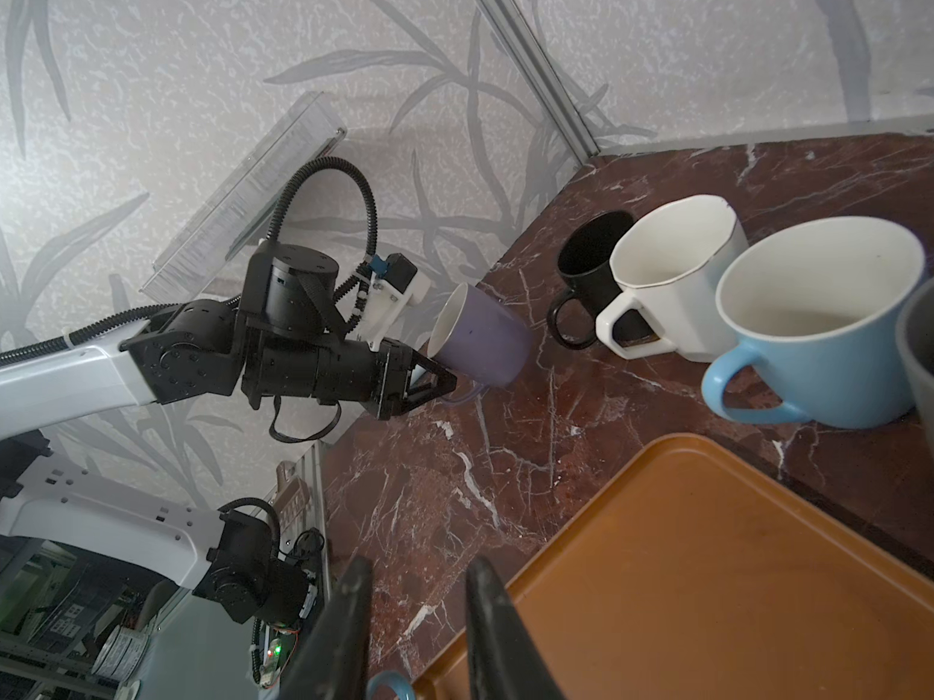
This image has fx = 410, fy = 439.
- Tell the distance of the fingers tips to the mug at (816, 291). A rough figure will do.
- About 0.31 meters.
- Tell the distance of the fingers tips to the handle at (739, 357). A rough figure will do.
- About 0.24 meters.
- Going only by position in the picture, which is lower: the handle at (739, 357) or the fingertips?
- The fingertips.
